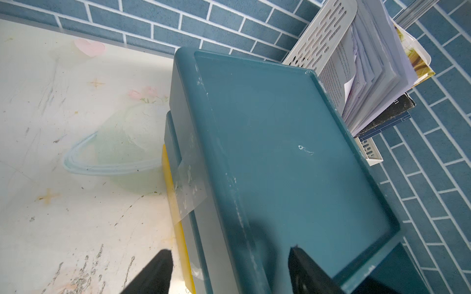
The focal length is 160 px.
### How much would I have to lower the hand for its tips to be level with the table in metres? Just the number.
0.227

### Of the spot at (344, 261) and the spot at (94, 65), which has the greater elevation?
spot at (344, 261)

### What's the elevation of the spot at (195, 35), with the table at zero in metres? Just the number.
0.050

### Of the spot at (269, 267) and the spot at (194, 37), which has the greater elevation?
spot at (269, 267)

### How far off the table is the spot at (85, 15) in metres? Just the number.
0.024

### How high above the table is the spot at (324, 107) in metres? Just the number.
0.225

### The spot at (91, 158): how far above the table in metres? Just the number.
0.000

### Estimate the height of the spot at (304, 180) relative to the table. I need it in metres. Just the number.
0.227

